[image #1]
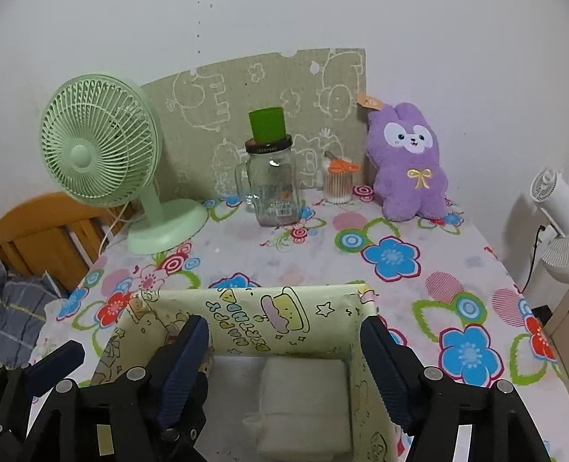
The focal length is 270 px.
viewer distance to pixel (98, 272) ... 40cm
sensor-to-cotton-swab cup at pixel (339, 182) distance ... 46cm
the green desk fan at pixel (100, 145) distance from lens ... 28cm
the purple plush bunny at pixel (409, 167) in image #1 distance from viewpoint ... 38cm
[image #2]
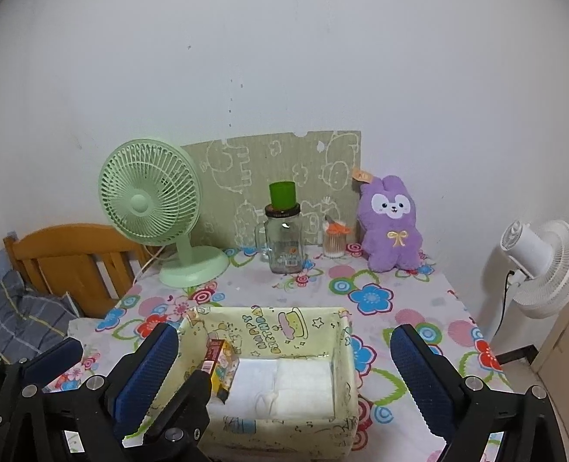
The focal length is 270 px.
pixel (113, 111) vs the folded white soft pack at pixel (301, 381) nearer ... the folded white soft pack at pixel (301, 381)
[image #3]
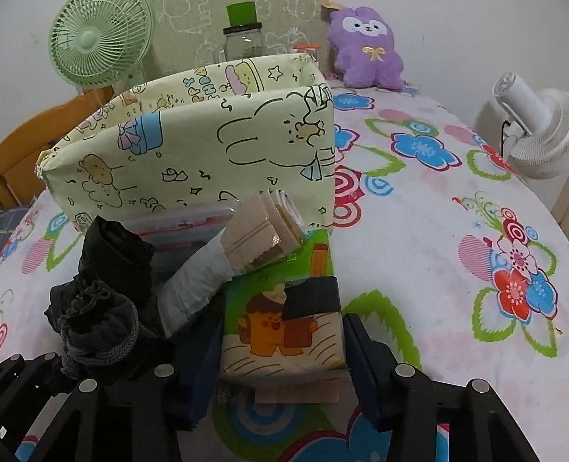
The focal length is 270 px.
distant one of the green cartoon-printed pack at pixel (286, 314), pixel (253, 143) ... pixel (253, 143)
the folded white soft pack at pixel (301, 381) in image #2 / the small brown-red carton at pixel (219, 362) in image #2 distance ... 10cm
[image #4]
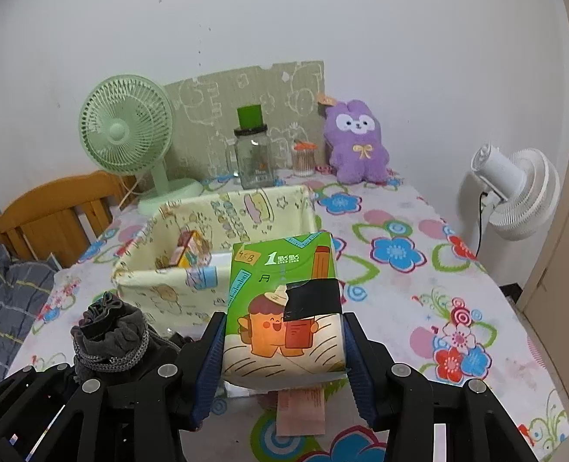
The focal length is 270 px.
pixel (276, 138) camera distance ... 66cm
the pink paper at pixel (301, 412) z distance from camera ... 18cm
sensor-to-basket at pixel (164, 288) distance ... 21cm
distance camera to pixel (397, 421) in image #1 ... 6cm
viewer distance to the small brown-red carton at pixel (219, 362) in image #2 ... 28cm
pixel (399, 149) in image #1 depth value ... 39cm
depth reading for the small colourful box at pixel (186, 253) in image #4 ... 30cm
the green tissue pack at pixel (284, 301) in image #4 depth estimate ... 11cm
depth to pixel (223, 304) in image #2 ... 48cm
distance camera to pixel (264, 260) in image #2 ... 62cm
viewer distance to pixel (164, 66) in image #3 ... 51cm
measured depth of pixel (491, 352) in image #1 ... 19cm
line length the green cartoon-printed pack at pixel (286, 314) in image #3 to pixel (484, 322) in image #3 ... 12cm
